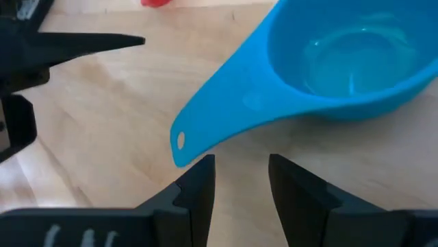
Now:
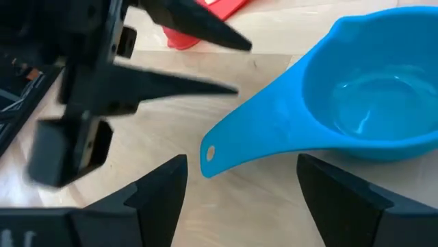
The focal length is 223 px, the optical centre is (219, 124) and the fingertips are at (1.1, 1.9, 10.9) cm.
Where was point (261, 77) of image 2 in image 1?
[240, 29]
